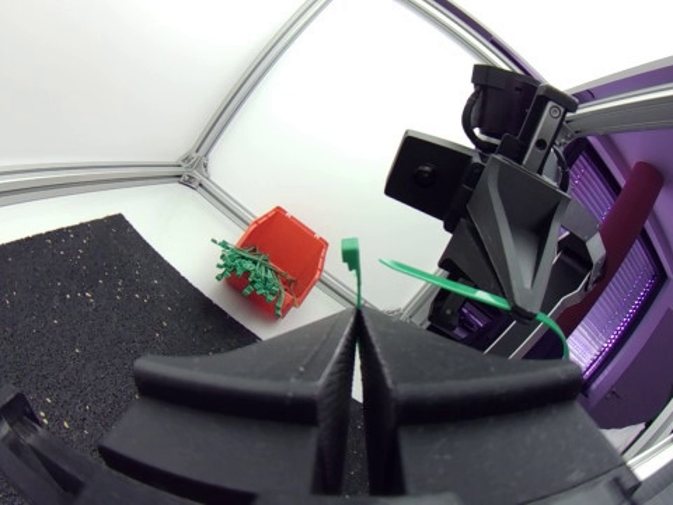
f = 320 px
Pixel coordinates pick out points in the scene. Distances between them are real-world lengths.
[INFO] Distance (the point at 226,270, the point at 366,248): 0.49 meters.
[INFO] greater camera distance (the point at 171,70, the point at 425,260): The point at 425,260.
[INFO] measured depth of the point at 226,270: 0.40 meters.
[INFO] direct distance the point at 583,160–the point at 222,183: 2.95 meters.
